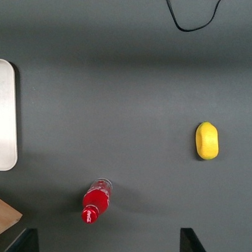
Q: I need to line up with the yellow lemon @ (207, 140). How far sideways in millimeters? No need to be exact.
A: Right 195 mm.
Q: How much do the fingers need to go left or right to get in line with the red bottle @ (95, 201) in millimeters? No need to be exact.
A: Left 40 mm.
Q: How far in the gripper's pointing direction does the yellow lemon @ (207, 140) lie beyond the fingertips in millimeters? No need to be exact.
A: 380 mm.
